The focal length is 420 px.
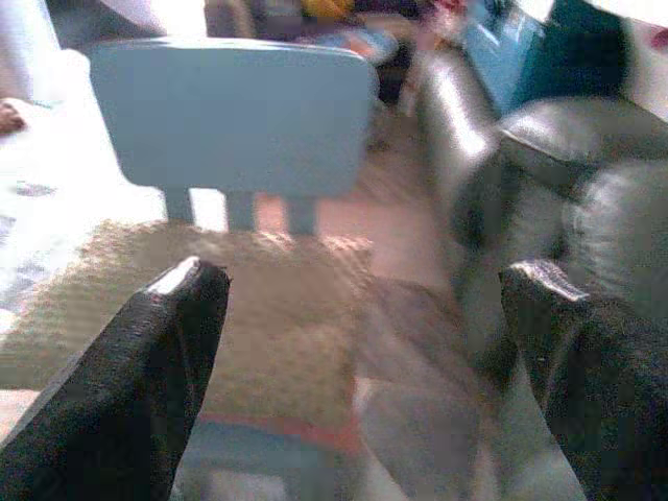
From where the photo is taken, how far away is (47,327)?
467mm

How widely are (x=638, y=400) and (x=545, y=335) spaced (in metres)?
0.024

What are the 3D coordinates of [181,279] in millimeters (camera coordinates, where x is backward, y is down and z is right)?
(-85, 6, -32)

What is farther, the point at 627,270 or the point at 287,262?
the point at 287,262

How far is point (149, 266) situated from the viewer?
52.2 cm

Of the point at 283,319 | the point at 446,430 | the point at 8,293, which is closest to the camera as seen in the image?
the point at 283,319

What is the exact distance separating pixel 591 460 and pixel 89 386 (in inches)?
3.18

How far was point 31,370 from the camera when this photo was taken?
0.444m

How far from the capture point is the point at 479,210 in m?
0.738

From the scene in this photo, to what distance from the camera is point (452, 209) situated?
77.7cm

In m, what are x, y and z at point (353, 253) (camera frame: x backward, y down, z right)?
(-0.566, 0.007, 0.019)

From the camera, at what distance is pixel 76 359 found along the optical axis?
63 millimetres

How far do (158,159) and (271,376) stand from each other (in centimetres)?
33.2

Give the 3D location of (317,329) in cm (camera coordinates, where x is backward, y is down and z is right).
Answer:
(-45.9, 8.8, -2.3)

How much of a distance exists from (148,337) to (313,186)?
0.513 metres

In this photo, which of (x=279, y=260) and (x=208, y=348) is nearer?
(x=208, y=348)

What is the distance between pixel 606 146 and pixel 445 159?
15.96 inches

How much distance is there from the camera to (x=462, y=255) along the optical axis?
83.4 centimetres

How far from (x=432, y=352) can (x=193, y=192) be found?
0.593m

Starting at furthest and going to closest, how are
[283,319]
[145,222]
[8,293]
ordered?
[8,293], [145,222], [283,319]

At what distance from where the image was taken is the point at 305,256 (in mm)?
545

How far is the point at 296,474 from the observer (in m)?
0.481

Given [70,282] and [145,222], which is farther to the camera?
[145,222]
